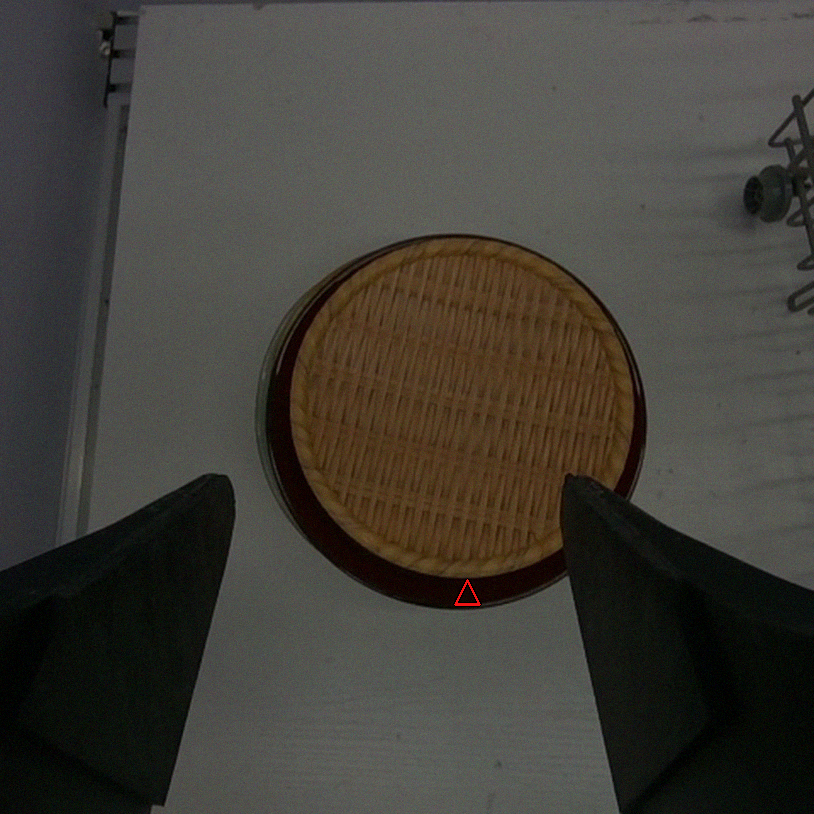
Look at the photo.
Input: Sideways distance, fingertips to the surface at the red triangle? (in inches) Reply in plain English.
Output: About 1.2 inches to the right.
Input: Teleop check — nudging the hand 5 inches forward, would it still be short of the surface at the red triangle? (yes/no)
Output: no
